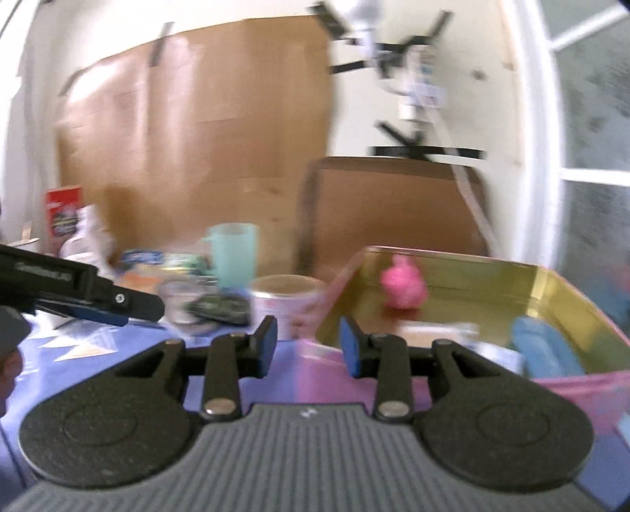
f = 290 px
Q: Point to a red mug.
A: I can't tell, because I don't see any red mug.
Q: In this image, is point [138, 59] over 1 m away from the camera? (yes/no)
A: No.
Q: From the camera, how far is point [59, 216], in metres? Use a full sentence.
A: The distance between the lens and point [59, 216] is 0.468 m.
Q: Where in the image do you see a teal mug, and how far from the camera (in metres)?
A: [234, 254], 0.485 m
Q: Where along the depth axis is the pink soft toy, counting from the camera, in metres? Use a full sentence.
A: The z-distance from the camera to the pink soft toy is 0.371 m.
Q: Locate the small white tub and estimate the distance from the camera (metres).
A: [286, 305], 0.305 m
